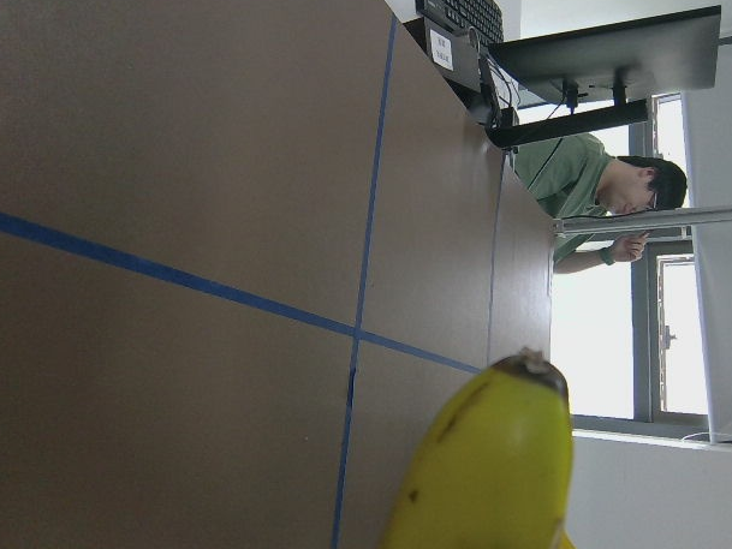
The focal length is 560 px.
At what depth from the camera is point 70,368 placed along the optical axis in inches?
12.87

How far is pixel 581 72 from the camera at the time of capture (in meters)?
0.973

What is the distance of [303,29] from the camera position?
52.8 cm

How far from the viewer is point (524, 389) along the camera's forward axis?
12.0cm

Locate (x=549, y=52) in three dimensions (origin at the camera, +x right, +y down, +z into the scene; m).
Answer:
(0.290, -0.351, 0.879)

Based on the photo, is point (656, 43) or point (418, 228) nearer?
point (418, 228)

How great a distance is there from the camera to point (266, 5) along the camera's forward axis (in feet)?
1.583

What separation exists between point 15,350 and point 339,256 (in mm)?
318

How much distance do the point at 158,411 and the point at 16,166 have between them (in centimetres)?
17.6

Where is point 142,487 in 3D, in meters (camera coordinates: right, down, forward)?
(-0.146, 0.139, 0.365)

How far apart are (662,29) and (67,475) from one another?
35.03 inches

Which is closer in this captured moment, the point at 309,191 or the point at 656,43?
the point at 309,191

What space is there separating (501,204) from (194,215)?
70.5 centimetres

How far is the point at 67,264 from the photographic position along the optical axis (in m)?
0.327

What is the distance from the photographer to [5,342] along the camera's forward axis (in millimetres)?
297

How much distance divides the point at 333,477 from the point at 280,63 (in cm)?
39.3

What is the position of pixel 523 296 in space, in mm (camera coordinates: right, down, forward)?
(310, 43, 1100)

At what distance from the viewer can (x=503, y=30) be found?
1.322m

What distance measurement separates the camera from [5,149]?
30.0cm

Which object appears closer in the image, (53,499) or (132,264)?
(53,499)

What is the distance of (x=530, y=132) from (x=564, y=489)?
3.505ft

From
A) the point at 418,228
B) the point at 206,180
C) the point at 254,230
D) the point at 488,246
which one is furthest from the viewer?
the point at 488,246

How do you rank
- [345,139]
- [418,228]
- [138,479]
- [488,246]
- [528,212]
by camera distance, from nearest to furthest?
[138,479], [345,139], [418,228], [488,246], [528,212]
